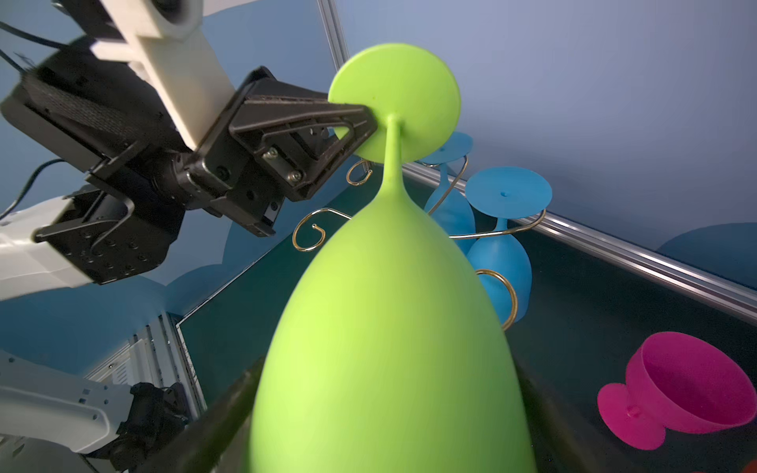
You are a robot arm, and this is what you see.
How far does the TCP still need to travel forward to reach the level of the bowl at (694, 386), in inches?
About 5.0 in.
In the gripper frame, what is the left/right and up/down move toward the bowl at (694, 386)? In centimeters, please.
36.8 cm right / 21.9 cm down.
